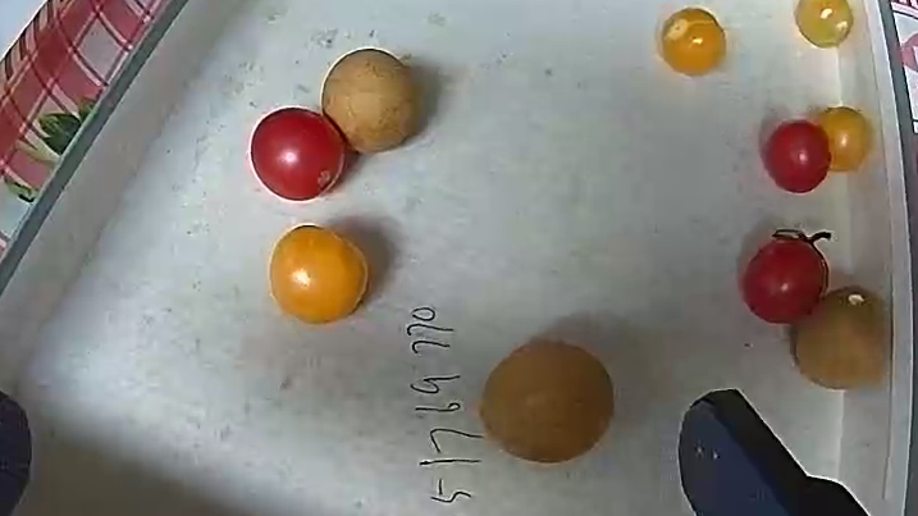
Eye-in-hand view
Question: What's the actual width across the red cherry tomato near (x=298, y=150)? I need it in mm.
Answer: About 23 millimeters.

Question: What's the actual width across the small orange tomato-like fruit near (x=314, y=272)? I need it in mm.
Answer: About 22 millimeters.

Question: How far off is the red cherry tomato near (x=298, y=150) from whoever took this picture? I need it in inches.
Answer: It's roughly 7.3 inches from the lens.

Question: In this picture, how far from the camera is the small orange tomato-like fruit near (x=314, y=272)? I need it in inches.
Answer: Estimated at 6.7 inches.

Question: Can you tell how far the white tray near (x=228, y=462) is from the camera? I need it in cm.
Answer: Approximately 16.3 centimeters.

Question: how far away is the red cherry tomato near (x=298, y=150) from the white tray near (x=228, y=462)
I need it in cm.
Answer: Approximately 7.4 centimeters.

